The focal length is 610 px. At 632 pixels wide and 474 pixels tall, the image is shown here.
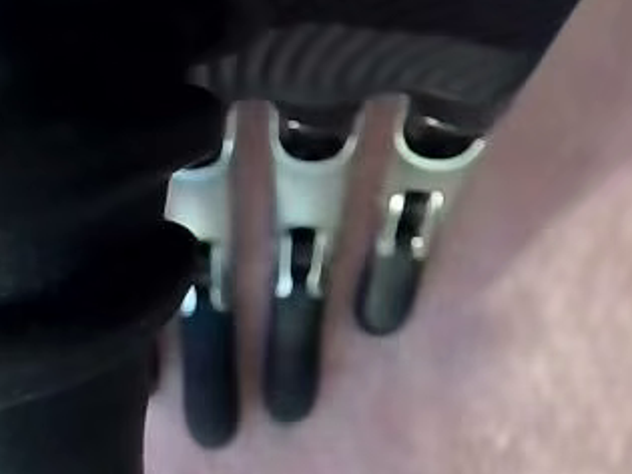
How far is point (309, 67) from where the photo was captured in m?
0.096

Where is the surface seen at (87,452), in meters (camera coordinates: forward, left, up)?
(0.068, 0.028, -0.026)

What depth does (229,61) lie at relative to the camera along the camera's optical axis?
89mm

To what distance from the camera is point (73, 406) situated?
64 millimetres

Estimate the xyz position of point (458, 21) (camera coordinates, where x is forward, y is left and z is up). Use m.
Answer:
(0.095, -0.020, 0.030)

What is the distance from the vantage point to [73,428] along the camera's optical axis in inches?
2.57

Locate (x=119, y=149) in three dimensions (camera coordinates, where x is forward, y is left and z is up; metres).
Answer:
(0.060, 0.019, 0.008)

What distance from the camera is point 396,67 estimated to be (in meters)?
0.100

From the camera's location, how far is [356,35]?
0.302 feet

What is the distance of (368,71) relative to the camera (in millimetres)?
99

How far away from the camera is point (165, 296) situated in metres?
0.067

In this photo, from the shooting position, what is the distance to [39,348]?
2.24 inches
